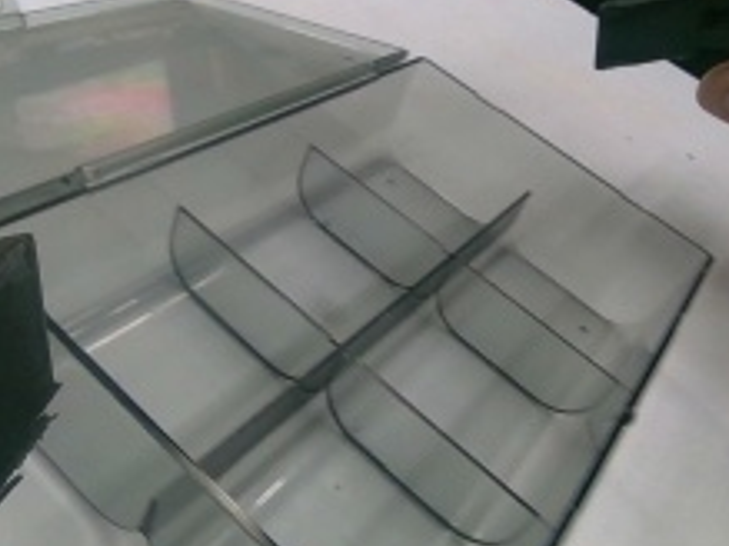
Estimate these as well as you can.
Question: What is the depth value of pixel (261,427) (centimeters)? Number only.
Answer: 17.1

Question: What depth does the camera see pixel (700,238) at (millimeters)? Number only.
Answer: 350

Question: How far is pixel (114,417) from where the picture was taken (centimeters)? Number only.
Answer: 12.9

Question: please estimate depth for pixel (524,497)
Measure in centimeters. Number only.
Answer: 20.4

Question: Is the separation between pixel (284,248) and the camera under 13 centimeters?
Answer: nope

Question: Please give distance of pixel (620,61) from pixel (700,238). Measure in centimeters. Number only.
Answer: 12.3

